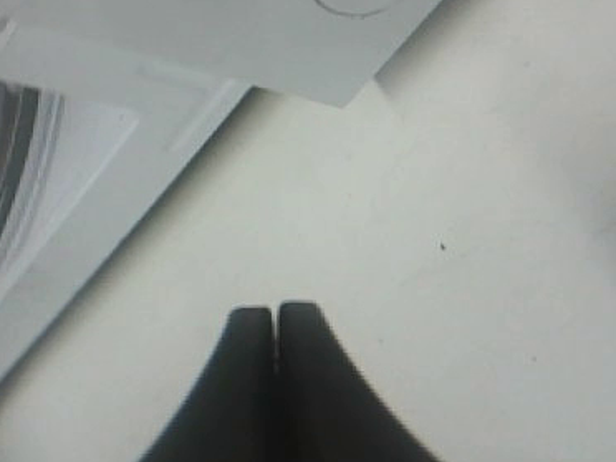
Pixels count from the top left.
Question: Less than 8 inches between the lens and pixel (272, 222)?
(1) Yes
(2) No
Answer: (2) No

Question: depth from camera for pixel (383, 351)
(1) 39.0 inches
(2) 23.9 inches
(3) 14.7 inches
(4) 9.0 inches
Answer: (4) 9.0 inches

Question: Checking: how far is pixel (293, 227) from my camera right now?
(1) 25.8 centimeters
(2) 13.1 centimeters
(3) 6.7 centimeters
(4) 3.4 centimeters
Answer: (1) 25.8 centimeters

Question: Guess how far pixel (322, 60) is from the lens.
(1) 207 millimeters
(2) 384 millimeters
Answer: (1) 207 millimeters

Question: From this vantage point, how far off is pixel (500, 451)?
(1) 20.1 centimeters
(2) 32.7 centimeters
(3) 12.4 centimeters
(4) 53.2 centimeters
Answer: (1) 20.1 centimeters

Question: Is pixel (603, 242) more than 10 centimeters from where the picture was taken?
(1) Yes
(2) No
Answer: (1) Yes

